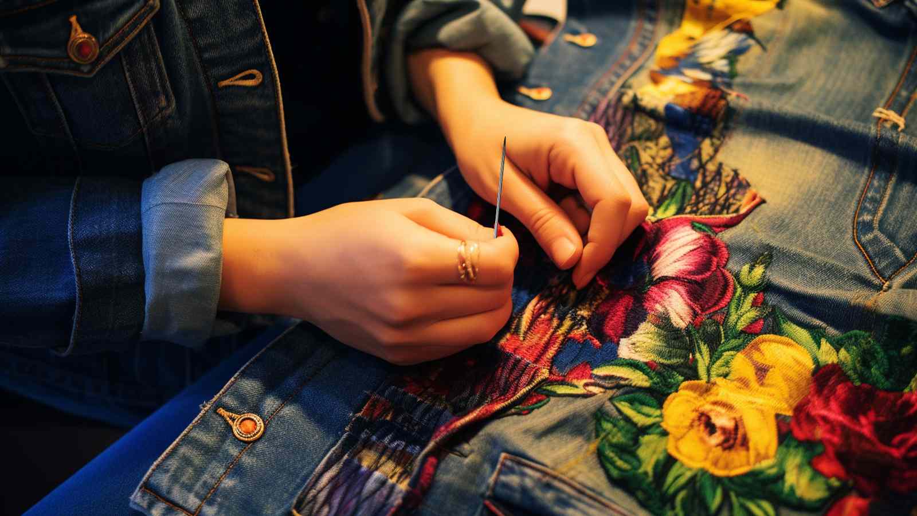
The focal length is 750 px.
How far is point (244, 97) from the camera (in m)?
0.392
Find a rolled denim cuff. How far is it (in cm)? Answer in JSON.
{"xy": [183, 250], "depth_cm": 34.6}
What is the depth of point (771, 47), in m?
0.451
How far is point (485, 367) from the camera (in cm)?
34.5
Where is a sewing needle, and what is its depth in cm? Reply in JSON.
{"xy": [500, 191], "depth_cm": 36.2}
